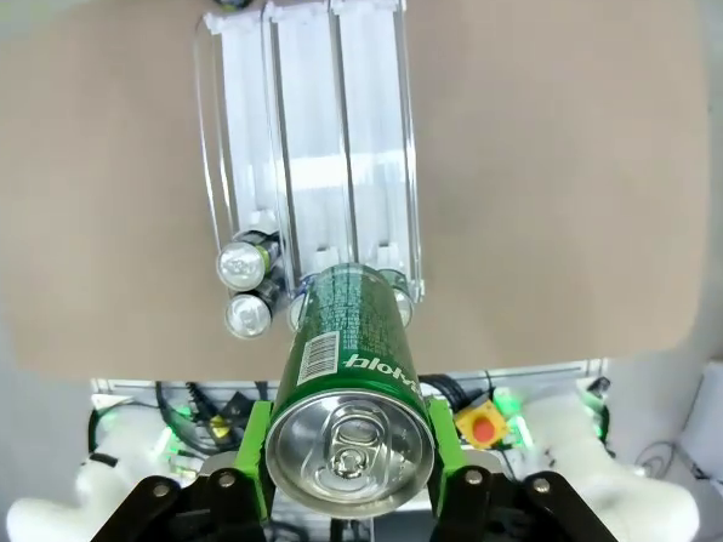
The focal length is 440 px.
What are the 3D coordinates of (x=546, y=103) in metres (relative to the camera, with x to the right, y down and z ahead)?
(0.235, -0.215, 0.503)

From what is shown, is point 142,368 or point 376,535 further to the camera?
point 376,535

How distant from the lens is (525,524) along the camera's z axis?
0.285ft

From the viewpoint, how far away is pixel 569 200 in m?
0.536

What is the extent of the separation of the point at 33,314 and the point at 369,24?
690 millimetres

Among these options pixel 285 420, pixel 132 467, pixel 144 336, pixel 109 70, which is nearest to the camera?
pixel 285 420

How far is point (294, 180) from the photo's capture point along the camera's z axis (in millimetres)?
534

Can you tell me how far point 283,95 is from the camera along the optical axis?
19.94 inches

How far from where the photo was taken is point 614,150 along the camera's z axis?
1.691 feet

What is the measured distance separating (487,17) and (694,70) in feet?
1.107

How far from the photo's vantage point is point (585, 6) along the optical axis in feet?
1.517

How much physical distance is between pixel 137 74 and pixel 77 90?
0.355ft

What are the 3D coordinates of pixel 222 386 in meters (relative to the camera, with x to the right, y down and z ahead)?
(-0.263, 0.217, 0.791)

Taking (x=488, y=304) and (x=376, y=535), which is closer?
(x=488, y=304)

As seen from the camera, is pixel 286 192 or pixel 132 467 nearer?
pixel 286 192

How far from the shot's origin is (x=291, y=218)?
0.548 meters

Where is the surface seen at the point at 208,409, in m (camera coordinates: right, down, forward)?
(-0.296, 0.265, 0.789)

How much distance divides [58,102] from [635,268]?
880mm

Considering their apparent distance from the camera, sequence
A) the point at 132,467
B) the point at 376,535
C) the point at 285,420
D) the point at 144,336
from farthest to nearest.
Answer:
the point at 376,535 > the point at 132,467 > the point at 144,336 > the point at 285,420

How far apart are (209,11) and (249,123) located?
167 mm

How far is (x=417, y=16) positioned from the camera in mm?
480

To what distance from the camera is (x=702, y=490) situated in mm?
1762

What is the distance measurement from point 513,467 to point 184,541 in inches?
32.83
